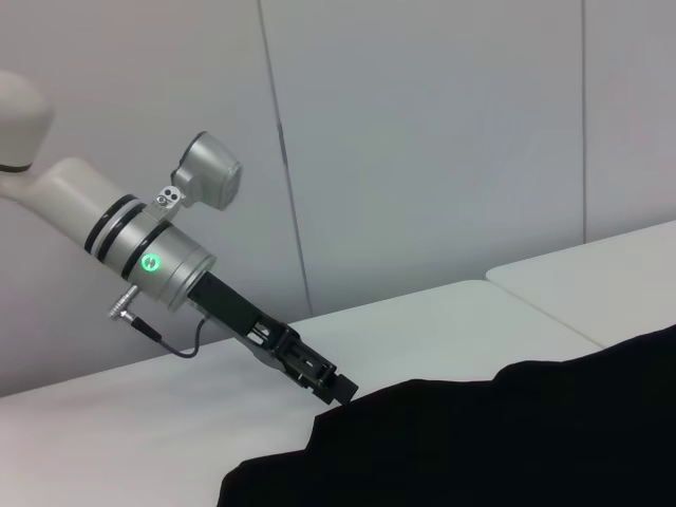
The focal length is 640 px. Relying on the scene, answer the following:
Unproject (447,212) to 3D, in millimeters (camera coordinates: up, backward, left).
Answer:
(55, -821, -132)

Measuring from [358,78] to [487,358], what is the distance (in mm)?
351

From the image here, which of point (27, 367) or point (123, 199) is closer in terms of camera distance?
point (123, 199)

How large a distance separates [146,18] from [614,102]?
568mm

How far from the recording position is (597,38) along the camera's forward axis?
781 millimetres

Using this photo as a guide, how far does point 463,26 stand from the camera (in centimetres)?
74.4

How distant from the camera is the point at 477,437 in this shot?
0.48m

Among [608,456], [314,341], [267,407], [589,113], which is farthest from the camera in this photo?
[589,113]

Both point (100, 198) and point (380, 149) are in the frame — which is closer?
point (100, 198)

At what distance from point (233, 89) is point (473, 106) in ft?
0.94

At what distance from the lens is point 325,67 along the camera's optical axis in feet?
2.39

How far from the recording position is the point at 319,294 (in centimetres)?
82.1

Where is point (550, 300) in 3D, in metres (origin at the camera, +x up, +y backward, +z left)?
(-0.049, -0.705, -0.226)

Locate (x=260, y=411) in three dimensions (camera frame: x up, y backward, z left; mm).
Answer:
(-140, -576, 75)

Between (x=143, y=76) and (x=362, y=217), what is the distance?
29.9cm

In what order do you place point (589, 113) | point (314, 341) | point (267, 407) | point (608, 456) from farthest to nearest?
point (589, 113) > point (314, 341) > point (267, 407) > point (608, 456)

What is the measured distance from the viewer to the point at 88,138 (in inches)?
27.76

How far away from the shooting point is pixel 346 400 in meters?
0.50

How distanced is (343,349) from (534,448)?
0.811 ft

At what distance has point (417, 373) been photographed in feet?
1.96

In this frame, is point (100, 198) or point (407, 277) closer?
point (100, 198)

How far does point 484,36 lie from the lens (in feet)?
2.47

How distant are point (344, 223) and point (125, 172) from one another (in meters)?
0.26
